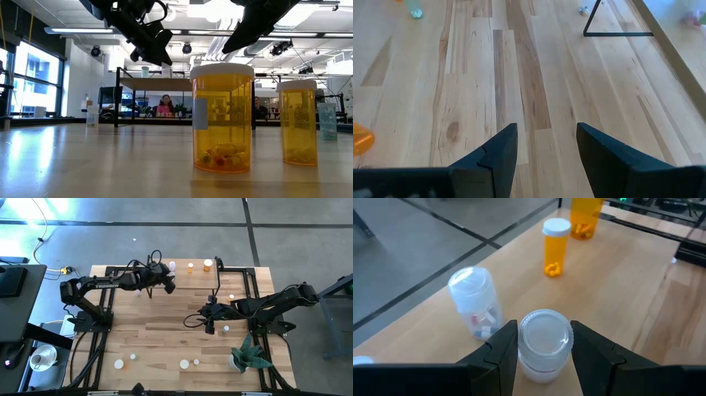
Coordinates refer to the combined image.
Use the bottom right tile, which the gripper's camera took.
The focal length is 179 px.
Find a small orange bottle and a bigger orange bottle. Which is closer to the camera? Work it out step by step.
Small orange bottle: at (555, 247), depth ≈ 18.3 cm
Bigger orange bottle: at (584, 218), depth ≈ 23.9 cm
Compare the depths: 18.3 < 23.9
Closer: small orange bottle
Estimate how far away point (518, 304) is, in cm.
18.9
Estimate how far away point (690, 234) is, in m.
0.48
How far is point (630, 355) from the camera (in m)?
0.07
